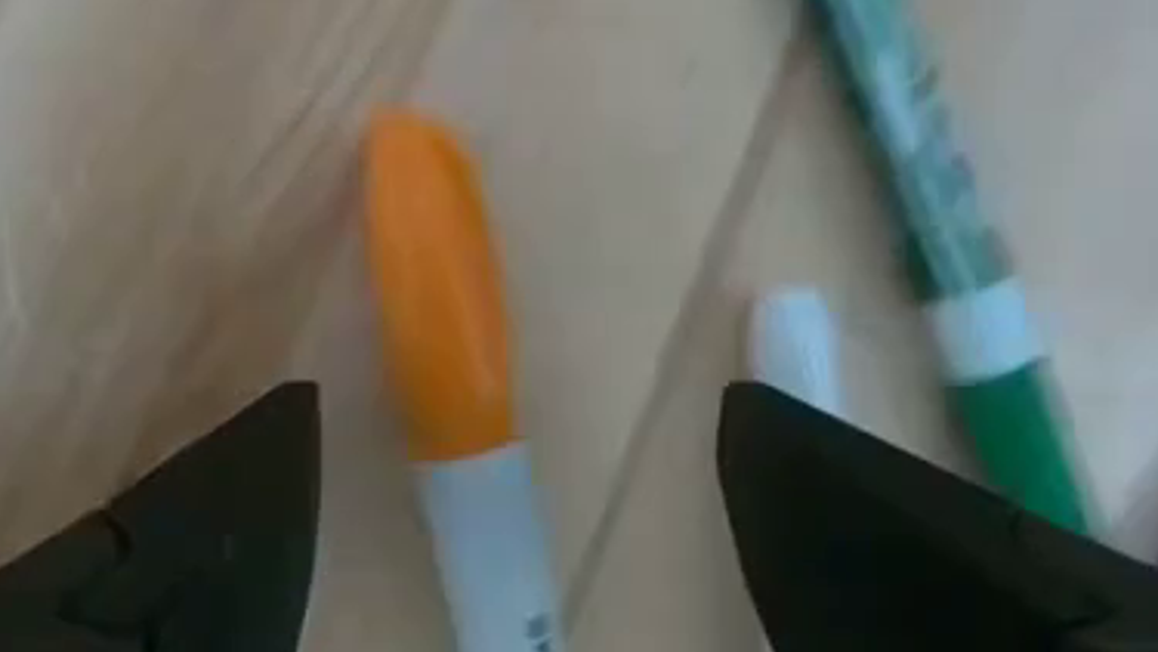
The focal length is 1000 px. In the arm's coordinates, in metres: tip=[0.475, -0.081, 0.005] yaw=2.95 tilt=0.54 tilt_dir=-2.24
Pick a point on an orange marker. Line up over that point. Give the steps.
Orange marker: pixel (436, 270)
Going straight down, the gripper lands at: (519, 432)
Error right in the picture ≈ -0.011 m
Error up in the picture ≈ 0.018 m
Picture right, in the arm's axes = (cos(yaw), sin(yaw)) = (cos(2.95), sin(2.95)) = (-0.982, 0.190)
Picture up, in the arm's axes = (-sin(yaw), cos(yaw)) = (-0.190, -0.982)
Move = error right · picture right + error up · picture up = -0.011 · (-0.982, 0.190) + 0.018 · (-0.190, -0.982) = (0.007, -0.020) m
New position = tip + move = (0.475, -0.081) + (0.007, -0.020) = (0.482, -0.101) m
Distance to move = √(0.007² + (-0.020)²) = 0.021 m
Lined up already (within 0.02 m)? 0.021 ≥ 0.02, so no
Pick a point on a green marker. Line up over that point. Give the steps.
Green marker: pixel (992, 356)
Going straight down, the gripper lands at: (519, 432)
Error right in the picture ≈ 0.064 m
Error up in the picture ≈ 0.009 m
Picture right, in the arm's axes = (cos(yaw), sin(yaw)) = (cos(2.95), sin(2.95)) = (-0.982, 0.190)
Picture up, in the arm's axes = (-sin(yaw), cos(yaw)) = (-0.190, -0.982)
Move = error right · picture right + error up · picture up = 0.064 · (-0.982, 0.190) + 0.009 · (-0.190, -0.982) = (-0.065, 0.003) m
New position = tip + move = (0.475, -0.081) + (-0.065, 0.003) = (0.410, -0.078) m
Distance to move = √((-0.065)² + 0.003²) = 0.065 m
Lined up already (within 0.02 m)? 0.065 ≥ 0.02, so no
